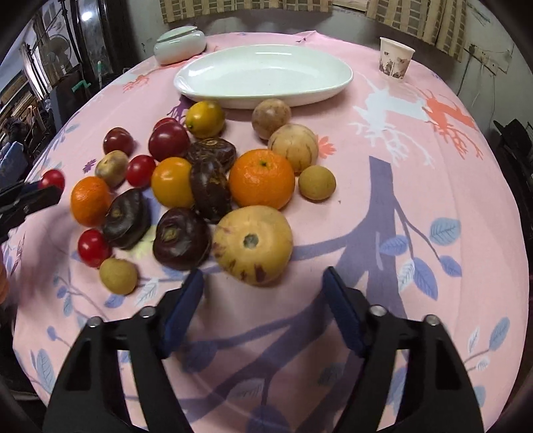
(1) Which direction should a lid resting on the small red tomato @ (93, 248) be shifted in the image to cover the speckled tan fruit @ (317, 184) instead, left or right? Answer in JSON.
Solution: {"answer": "right"}
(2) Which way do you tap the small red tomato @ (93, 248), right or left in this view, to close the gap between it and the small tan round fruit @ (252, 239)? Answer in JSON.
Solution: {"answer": "right"}
